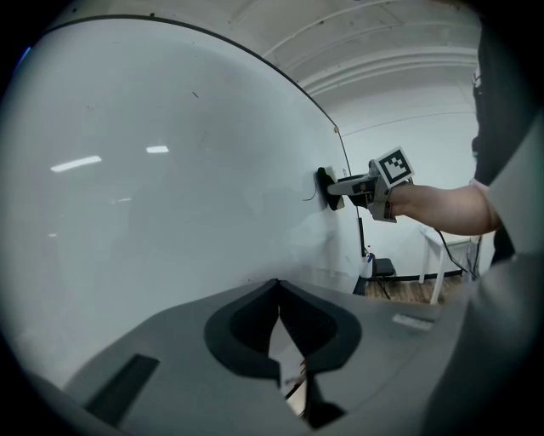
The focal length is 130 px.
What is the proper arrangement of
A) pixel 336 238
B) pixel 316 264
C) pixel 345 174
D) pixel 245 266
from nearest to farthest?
pixel 245 266
pixel 316 264
pixel 336 238
pixel 345 174

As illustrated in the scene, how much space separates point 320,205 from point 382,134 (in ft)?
6.37

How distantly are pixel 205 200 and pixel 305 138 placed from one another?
1.033 ft

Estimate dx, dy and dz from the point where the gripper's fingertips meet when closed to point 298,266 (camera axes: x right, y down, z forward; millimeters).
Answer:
(38, 40, 116)

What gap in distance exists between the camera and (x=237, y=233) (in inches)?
5.84

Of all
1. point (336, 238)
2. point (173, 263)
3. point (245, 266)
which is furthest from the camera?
point (336, 238)

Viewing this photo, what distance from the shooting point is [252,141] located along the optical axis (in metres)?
0.18

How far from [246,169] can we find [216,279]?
14.0cm

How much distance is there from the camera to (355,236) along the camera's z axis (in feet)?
1.95

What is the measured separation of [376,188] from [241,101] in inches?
11.94

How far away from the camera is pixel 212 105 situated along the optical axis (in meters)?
0.13

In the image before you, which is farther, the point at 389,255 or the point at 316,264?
the point at 389,255

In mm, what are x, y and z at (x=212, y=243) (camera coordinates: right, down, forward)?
(-64, 29, 126)

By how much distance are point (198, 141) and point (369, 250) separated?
6.809 feet

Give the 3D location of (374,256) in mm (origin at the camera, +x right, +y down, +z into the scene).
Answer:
(1156, 461, 1221)

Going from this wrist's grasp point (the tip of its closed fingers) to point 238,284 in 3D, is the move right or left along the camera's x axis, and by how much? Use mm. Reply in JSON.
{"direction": "left", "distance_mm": 50}

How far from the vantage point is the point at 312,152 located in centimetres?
33.0

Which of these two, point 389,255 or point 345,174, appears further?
point 389,255

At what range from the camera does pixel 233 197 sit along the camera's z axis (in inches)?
5.87

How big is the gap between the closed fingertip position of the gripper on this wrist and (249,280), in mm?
63

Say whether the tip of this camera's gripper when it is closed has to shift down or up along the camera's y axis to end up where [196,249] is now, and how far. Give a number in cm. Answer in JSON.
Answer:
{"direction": "up", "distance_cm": 2.1}

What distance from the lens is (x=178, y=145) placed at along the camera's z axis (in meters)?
0.11

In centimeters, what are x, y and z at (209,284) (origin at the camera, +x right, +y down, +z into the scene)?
(-6.7, 7.1, 11.7)

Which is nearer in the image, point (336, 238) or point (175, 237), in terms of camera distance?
point (175, 237)

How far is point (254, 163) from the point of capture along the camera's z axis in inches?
7.02

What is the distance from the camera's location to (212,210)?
0.425 feet

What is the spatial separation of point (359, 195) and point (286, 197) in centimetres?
21.2
